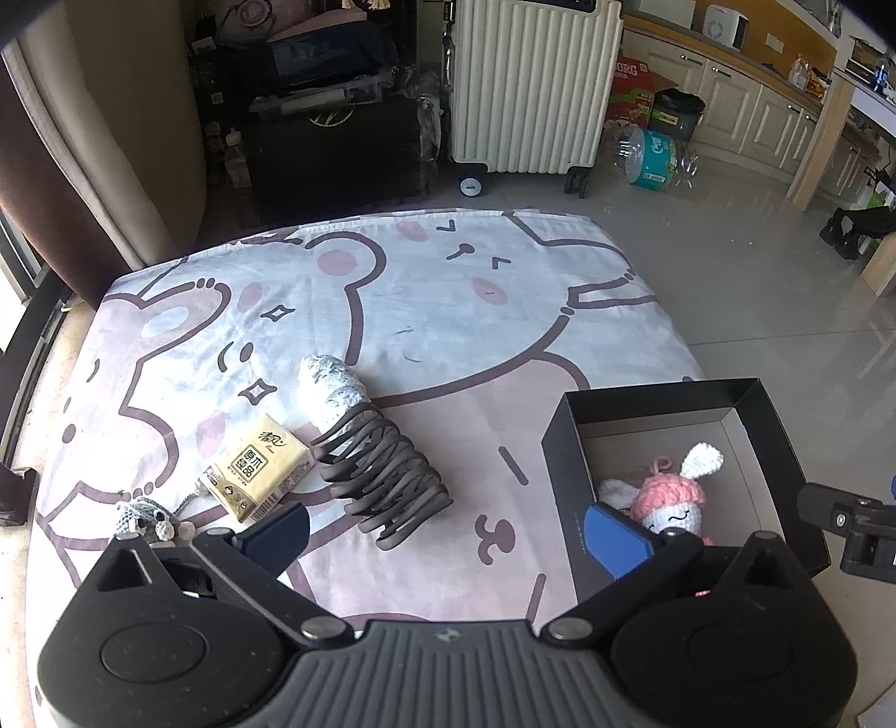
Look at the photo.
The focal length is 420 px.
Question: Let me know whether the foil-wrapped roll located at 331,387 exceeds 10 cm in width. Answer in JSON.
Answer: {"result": false}

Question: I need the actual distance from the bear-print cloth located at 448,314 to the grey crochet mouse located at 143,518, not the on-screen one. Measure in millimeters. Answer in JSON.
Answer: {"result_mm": 327}

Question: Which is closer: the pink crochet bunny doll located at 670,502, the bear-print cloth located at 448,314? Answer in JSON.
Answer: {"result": "pink crochet bunny doll"}

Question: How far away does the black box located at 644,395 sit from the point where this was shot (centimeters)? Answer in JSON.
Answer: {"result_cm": 28.8}

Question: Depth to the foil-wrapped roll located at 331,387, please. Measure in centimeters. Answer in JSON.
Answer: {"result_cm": 30.2}

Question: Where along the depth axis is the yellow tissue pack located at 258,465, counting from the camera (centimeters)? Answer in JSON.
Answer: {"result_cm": 28.0}

